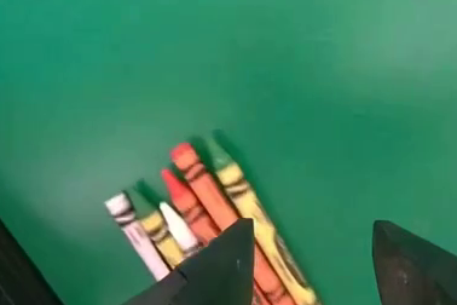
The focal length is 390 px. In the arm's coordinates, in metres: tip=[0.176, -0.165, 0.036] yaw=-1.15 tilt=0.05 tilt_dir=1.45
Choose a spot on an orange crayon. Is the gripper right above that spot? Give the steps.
Orange crayon: pixel (223, 213)
Where the gripper would land: (310, 180)
Offset right in the image ≈ -0.033 m
Offset up in the image ≈ -0.010 m
Image right, in the arm's axes = (cos(yaw), sin(yaw)) = (cos(-1.15), sin(-1.15)) = (0.408, -0.913)
Image up, in the arm's axes = (-sin(yaw), cos(yaw)) = (0.913, 0.408)
Move = offset right * image right + offset up * image up = -0.033 * (0.408, -0.913) + (-0.010) * (0.913, 0.408) = (-0.023, 0.026) m
Target = tip + move = (0.176, -0.165) + (-0.023, 0.026) = (0.153, -0.139) m
Length of the move = sqrt((-0.023)^2 + 0.026^2) = 0.035 m
Lined up (within 0.02 m)? 0.035 >= 0.02, so no
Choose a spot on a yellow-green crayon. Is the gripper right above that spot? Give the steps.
Yellow-green crayon: pixel (239, 190)
Where the gripper would land: (310, 180)
Offset right in the image ≈ -0.027 m
Offset up in the image ≈ -0.002 m
Image right, in the arm's axes = (cos(yaw), sin(yaw)) = (cos(-1.15), sin(-1.15)) = (0.408, -0.913)
Image up, in the arm's axes = (-sin(yaw), cos(yaw)) = (0.913, 0.408)
Move = offset right * image right + offset up * image up = -0.027 * (0.408, -0.913) + (-0.002) * (0.913, 0.408) = (-0.013, 0.024) m
Target = tip + move = (0.176, -0.165) + (-0.013, 0.024) = (0.163, -0.141) m
Length of the move = sqrt((-0.013)^2 + 0.024^2) = 0.027 m
Lined up (within 0.02 m)? 0.027 >= 0.02, so no
